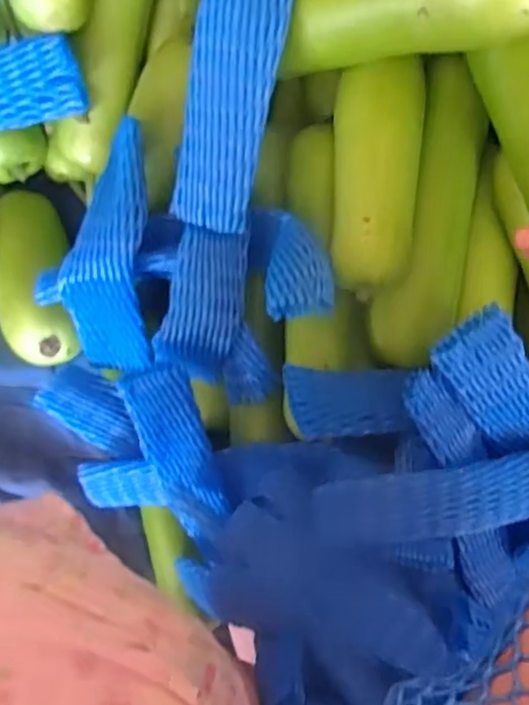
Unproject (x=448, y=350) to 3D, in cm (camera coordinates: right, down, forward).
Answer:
(11.3, 0.0, 39.4)

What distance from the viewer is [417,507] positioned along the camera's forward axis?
1.330 ft

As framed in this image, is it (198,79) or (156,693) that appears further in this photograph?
(198,79)

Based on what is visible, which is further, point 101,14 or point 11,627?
point 101,14

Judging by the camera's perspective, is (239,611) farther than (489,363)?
Yes

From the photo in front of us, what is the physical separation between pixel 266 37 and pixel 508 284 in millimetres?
249

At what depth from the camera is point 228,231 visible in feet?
1.526

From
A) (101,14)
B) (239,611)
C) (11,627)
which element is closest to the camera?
(11,627)

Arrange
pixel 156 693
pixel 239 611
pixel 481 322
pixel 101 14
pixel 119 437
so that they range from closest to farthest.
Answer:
pixel 156 693
pixel 481 322
pixel 239 611
pixel 101 14
pixel 119 437

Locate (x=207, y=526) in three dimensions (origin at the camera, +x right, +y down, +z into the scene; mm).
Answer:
(-40, 125, 450)

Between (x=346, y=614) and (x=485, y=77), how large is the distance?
0.356m

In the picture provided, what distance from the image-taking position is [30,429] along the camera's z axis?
0.616 meters

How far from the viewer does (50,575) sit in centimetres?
28.7

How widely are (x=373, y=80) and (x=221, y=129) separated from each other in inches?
3.98

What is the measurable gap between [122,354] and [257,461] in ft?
0.469

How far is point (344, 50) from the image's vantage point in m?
0.403

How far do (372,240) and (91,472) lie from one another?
0.970 ft

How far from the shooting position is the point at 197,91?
1.397 ft

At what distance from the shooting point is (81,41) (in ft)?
1.628

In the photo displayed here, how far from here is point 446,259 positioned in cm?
47.1

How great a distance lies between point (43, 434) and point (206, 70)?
360 millimetres

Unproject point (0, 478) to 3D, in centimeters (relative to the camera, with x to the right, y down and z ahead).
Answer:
(-24.2, 11.8, 60.0)

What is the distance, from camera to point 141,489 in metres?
0.538
